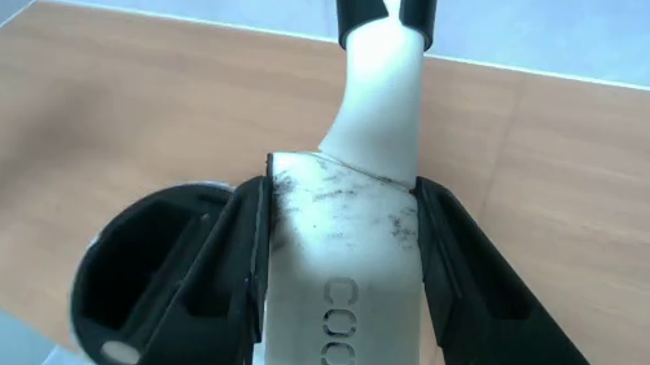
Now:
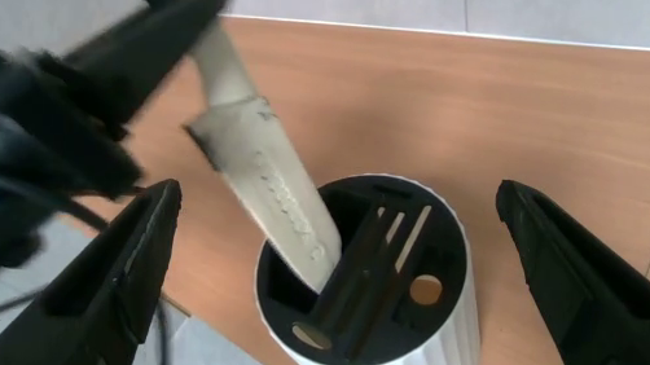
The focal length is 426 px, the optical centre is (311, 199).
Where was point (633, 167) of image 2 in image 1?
[460, 168]
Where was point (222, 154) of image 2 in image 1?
moved
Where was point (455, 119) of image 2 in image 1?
[316, 123]
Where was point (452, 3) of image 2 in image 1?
[315, 10]
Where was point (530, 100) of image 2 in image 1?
hidden
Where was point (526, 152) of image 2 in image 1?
hidden
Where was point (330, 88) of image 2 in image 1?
[200, 90]
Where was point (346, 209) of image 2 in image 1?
[170, 219]
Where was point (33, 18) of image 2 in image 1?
out of view
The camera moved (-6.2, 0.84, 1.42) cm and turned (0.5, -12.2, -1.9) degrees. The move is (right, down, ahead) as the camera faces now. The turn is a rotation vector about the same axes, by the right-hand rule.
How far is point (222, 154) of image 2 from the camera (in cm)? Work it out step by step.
Match in image 1: it moved, so can't triangulate
Estimated depth ≈ 23.4 cm
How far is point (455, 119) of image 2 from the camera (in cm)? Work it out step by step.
Match in image 1: (316, 123)
Lens distortion: small
Corrected for the turn = (316, 123) rotated by (-0.5, 12.2, 1.9) degrees = (411, 127)
Parallax in x = 411 − 455 = -44 px
Pixels from centre = 411 − 311 = 100 px
Depth = (focal length × move right − pixels from centre × move ahead) / parallax = (426 × (-6.2) − 100 × 1.42) / (-44) = (-2641.2 − 142) / (-44) = -2783.2 / (-44) = 63.3 cm
